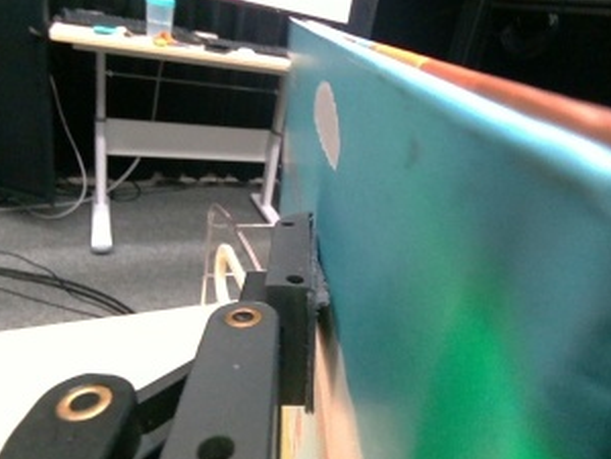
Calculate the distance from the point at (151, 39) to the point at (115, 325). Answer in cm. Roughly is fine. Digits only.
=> 126
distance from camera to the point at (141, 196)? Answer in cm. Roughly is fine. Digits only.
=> 208
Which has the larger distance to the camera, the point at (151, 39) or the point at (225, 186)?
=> point at (225, 186)
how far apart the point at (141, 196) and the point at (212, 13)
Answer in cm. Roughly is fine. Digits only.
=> 87
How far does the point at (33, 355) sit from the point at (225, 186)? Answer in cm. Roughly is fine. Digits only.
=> 210
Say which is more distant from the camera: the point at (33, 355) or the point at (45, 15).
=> point at (45, 15)
